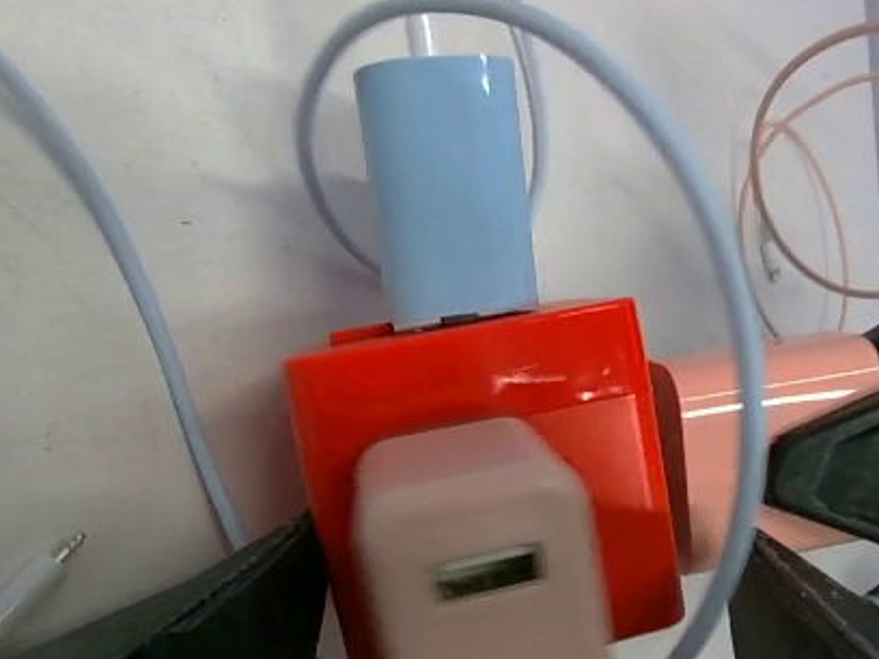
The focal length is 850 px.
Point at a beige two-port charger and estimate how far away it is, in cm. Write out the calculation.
Pixel: (492, 640)
Edges: (376, 638), (601, 588)
Size in the image = √((601 − 376)² + (638 − 588)²) = 230 px
Actual size ≈ 2.7 cm
Depth = focal length × actual size ÷ size in the image = 850 × 2.7 ÷ 230 = 10.0 cm
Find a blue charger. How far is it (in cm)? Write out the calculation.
Pixel: (442, 177)
Edges: (375, 198), (522, 177)
Size in the image = √((522 − 375)² + (198 − 177)²) = 148 px
Actual size ≈ 2.4 cm
Depth = focal length × actual size ÷ size in the image = 850 × 2.4 ÷ 148 = 13.8 cm
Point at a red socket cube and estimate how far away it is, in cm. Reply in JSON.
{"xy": [621, 489], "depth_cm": 12.8}
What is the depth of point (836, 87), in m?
0.57
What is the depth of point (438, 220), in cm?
13.3
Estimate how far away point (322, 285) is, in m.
0.19
